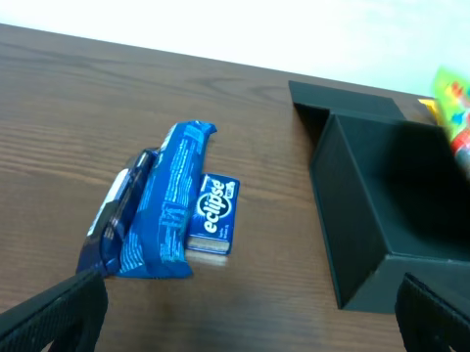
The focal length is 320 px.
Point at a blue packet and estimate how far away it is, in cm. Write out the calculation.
Location: (211, 230)
Edge pixels: (193, 210), (234, 217)
Size in the image = √((234 - 193)² + (217 - 210)²) = 42 px
Physical size ≈ 3.6 cm
Depth = focal length · physical size / size in the image = 320 · 3.6 / 42 = 27.4 cm
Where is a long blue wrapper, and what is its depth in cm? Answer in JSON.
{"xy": [152, 254], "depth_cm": 23.3}
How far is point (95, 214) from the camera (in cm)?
28.6
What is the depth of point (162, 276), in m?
0.245
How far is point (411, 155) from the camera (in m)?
0.377
